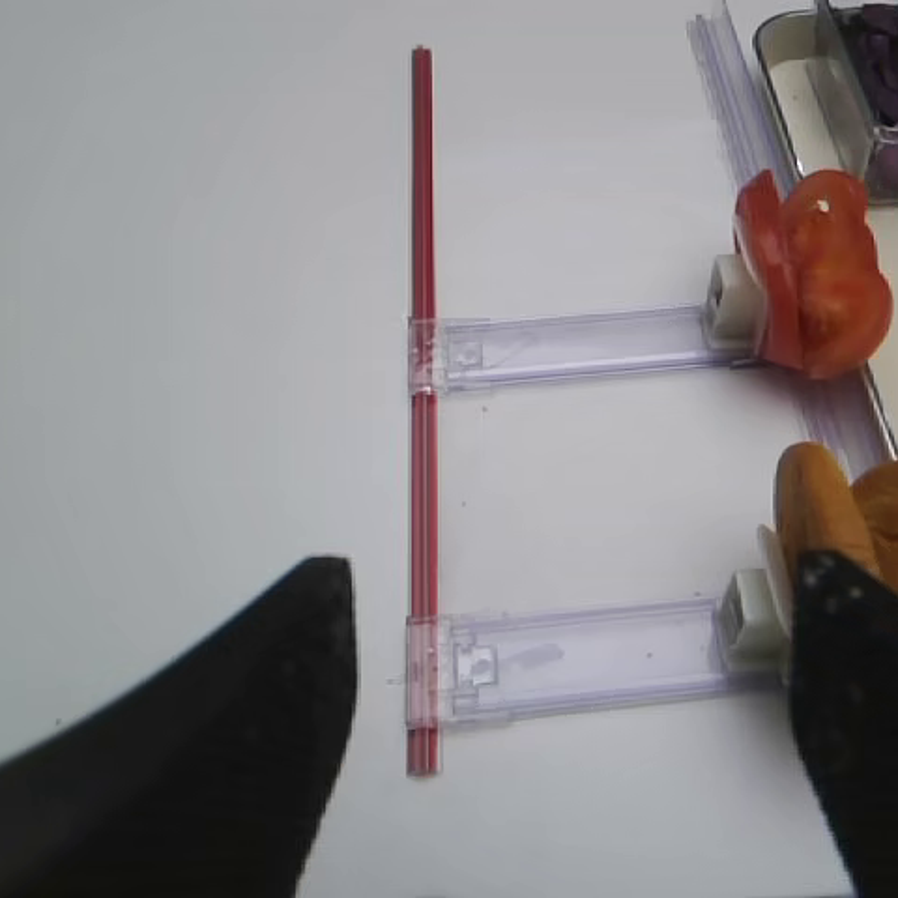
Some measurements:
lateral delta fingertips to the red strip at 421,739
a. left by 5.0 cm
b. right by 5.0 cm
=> a
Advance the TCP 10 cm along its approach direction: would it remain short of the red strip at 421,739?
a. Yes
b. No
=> a
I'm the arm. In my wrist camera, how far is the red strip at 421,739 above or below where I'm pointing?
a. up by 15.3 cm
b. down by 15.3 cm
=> b
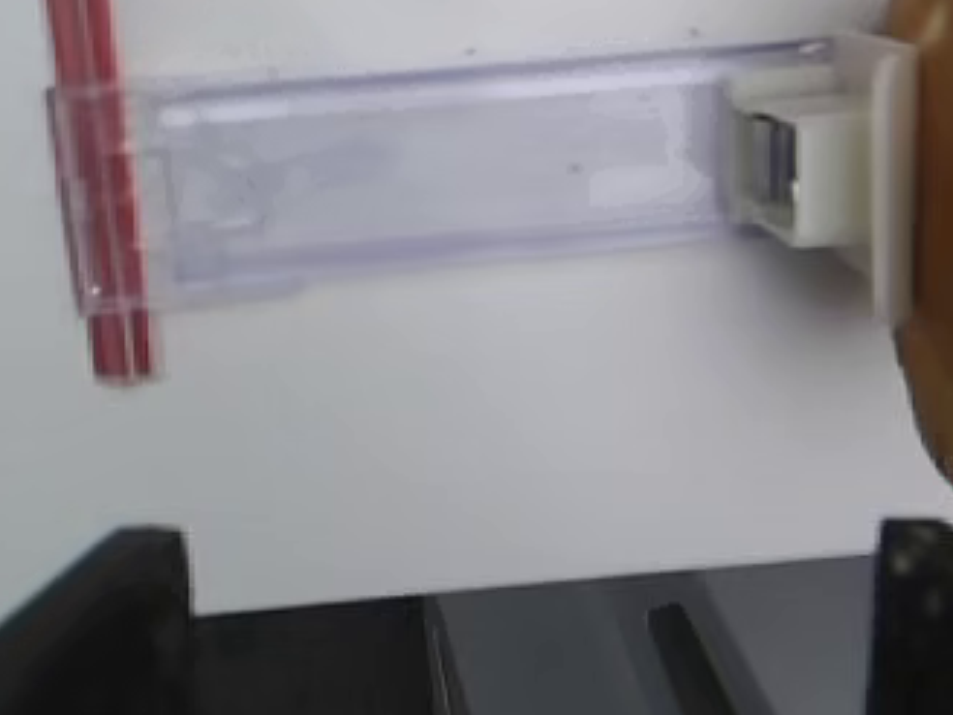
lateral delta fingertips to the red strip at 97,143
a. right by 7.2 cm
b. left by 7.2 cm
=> b
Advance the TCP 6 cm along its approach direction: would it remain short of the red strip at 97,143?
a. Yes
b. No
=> a
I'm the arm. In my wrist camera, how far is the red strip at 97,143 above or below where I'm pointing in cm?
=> Up by 0.6 cm
